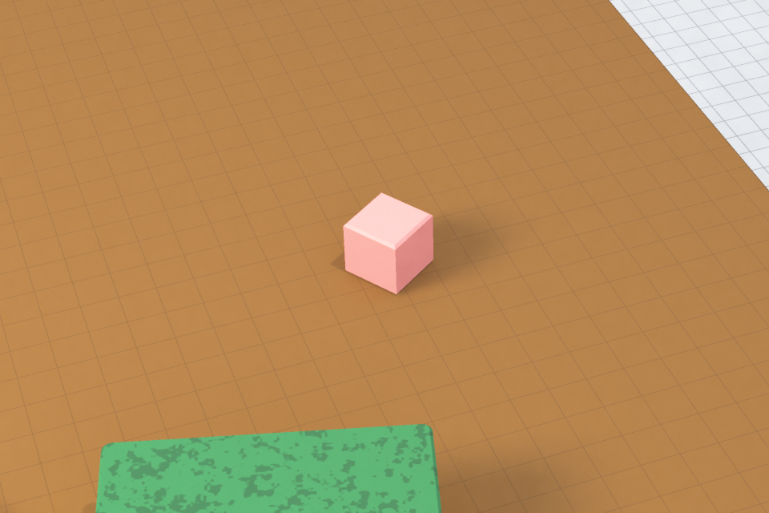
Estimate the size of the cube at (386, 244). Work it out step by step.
Physical size ~ 3.2 cm
Opposite edges: (370, 280), (406, 204)
Size in pixels = sqrt((406 - 370)**2 + (280 - 204)**2) = 84 px
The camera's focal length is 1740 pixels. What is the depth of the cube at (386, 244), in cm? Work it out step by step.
Depth = focal length * physical size / size in pixels = 1740 * 3.2 / 84 = 66.3 cm
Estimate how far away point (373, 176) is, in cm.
70.6
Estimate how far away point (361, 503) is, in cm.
53.1
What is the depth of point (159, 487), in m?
0.537
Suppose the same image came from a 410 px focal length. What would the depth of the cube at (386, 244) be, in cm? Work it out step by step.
Depth = focal length * physical size / size in pixels = 410 * 3.2 / 84 = 15.6 cm
